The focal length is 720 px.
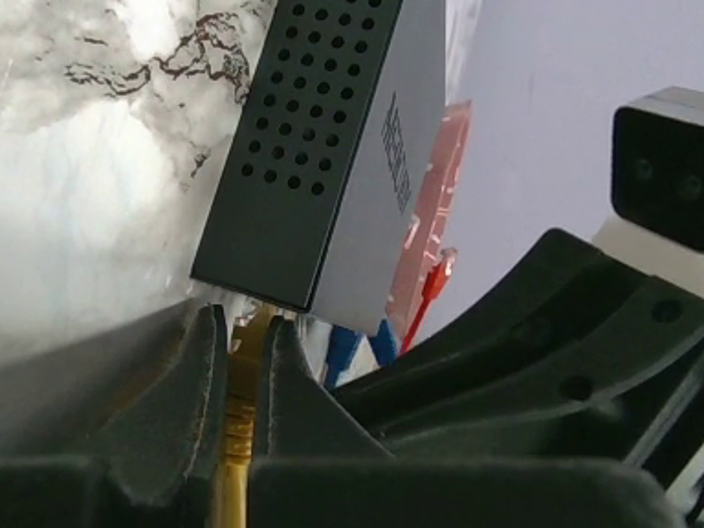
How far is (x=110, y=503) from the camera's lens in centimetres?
3.8

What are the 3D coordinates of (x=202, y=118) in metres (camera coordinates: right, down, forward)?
(-0.027, -0.026, 0.125)

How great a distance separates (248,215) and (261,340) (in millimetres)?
26

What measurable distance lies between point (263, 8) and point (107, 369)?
0.075m

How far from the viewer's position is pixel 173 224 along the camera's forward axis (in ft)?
0.412

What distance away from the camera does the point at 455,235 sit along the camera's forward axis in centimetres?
77.7

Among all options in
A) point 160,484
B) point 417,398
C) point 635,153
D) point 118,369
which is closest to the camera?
point 160,484

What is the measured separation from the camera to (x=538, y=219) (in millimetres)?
764

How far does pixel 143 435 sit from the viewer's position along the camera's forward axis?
8.4cm

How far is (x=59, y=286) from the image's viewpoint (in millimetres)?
94

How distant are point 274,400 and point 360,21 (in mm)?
82

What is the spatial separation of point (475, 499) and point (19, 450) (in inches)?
3.22

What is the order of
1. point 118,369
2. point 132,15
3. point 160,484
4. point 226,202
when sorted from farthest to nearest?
point 226,202 > point 118,369 > point 132,15 > point 160,484

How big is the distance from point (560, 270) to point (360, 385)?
0.075 m

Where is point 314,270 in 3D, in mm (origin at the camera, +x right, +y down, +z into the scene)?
(-7, 1, 138)

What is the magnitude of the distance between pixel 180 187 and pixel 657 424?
0.457 ft

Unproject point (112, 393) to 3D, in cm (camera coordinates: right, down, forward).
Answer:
(-4.1, 2.2, 12.1)

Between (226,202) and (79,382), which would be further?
(226,202)

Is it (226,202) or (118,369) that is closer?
(118,369)

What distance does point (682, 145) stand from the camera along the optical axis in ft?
0.722

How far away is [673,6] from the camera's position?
2.418 feet

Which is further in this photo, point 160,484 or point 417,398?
point 417,398

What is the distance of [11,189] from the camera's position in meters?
0.078
